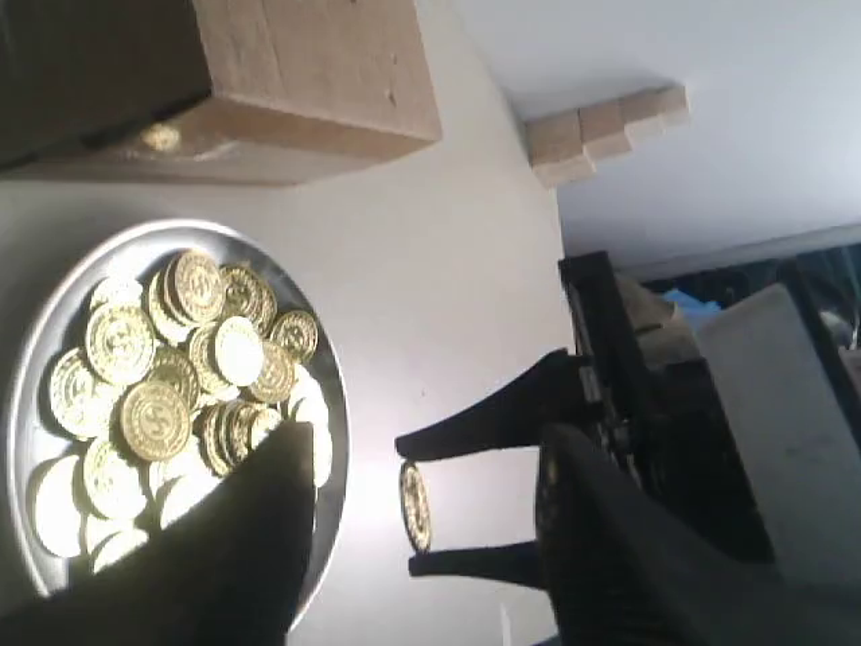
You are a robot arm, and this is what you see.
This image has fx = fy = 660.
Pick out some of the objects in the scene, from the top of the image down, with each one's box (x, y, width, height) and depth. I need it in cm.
- brown cardboard box: [0, 0, 441, 184]; 21.3 cm
- wooden block: [659, 86, 31, 41]; 93.9 cm
- wooden block: [620, 89, 45, 55]; 95.2 cm
- wooden block: [578, 100, 54, 62]; 96.7 cm
- wooden block: [526, 110, 69, 78]; 96.3 cm
- round metal tray: [4, 219, 346, 407]; 23.3 cm

